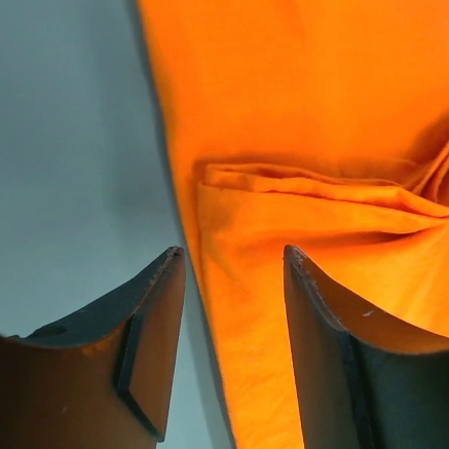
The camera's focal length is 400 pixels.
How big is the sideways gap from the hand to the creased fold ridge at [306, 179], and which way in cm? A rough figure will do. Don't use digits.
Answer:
three centimetres to the right
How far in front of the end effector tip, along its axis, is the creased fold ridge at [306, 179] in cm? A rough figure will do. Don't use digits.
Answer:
four centimetres
